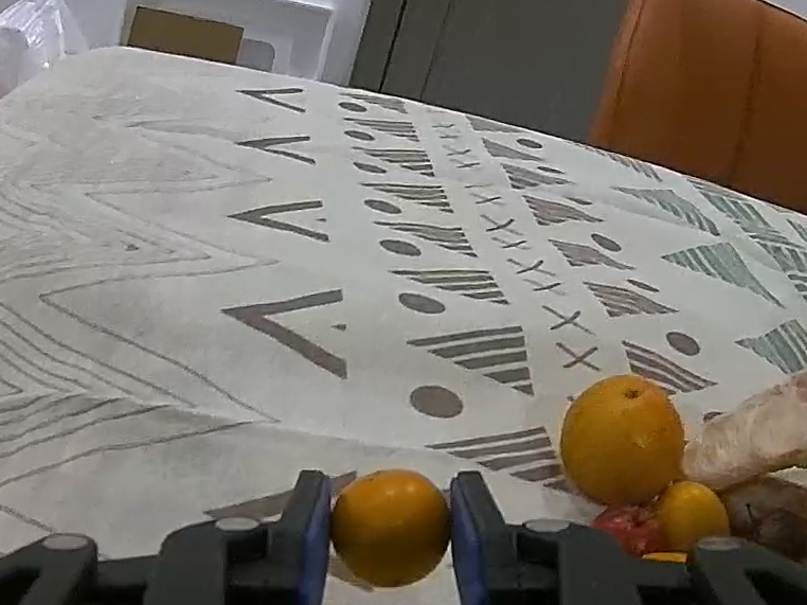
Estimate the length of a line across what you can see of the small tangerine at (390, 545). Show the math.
Real size ≈ 2.1 cm
Edges: (390, 469), (390, 587)
Apparent size = 587 − 469 = 118 px
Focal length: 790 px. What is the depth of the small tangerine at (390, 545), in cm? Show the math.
Depth = focal length × real size ÷ apparent size = 790 × 2.1 ÷ 118 = 14.1 cm
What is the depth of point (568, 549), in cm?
9.9
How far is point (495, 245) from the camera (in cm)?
37.9
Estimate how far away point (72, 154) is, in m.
0.34
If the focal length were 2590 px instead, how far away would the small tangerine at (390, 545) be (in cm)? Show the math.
Depth = focal length × real size ÷ apparent size = 2590 × 2.1 ÷ 118 = 46.1 cm
